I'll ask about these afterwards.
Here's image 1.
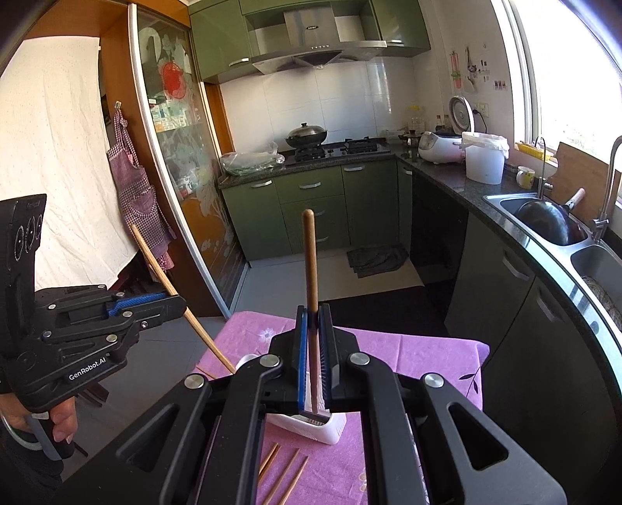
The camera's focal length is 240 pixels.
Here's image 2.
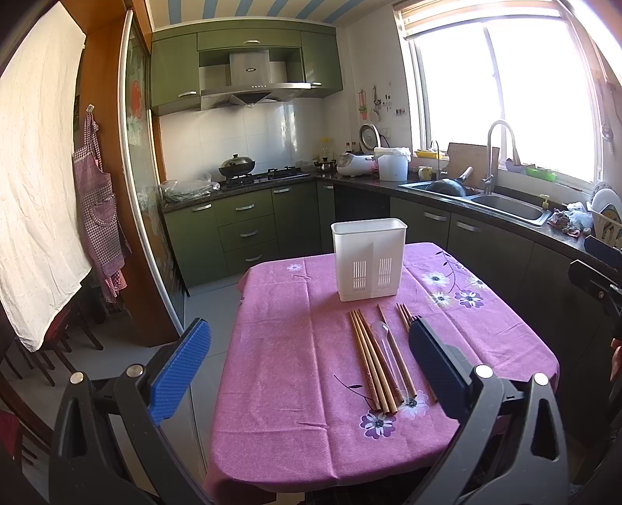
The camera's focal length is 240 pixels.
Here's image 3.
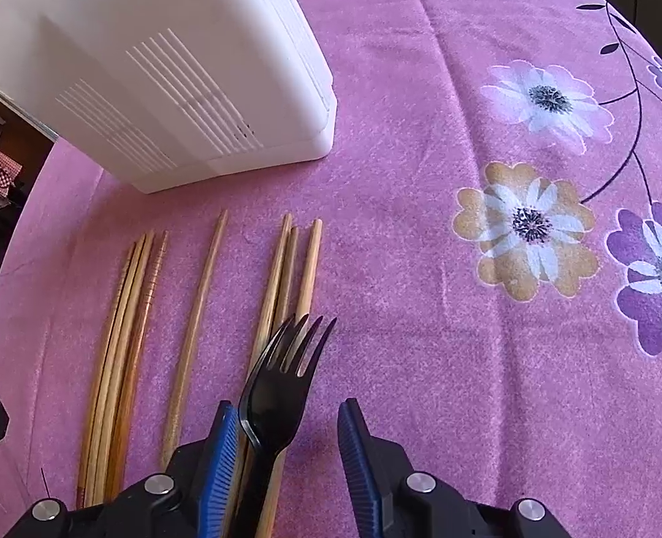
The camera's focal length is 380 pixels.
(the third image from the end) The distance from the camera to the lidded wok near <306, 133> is 1.54 metres.
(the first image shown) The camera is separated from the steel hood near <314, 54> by 1.24 metres.
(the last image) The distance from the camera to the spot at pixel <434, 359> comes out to 0.13 metres.
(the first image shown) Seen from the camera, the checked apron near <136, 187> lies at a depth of 0.97 metres.
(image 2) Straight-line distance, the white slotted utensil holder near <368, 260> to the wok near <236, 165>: 1.66 metres.
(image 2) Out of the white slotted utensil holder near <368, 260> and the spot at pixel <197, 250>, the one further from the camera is the spot at pixel <197, 250>.
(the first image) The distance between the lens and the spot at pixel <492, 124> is 0.95 metres.
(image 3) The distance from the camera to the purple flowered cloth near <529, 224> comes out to 0.14 metres.
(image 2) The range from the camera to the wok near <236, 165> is 1.77 metres.
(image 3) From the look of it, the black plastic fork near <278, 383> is 0.13 metres from the camera.
